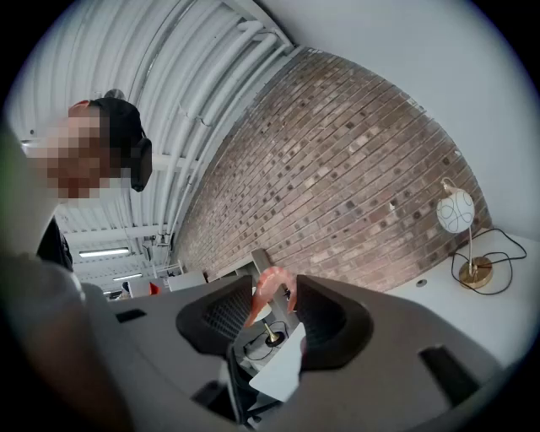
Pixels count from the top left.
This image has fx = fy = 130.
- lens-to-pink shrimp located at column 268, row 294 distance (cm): 10
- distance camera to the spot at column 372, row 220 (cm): 54
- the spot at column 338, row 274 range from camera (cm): 65
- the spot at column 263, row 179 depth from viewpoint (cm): 94
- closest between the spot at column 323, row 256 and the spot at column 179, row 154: spot at column 323, row 256
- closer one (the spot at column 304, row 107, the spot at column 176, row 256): spot at column 304, row 107
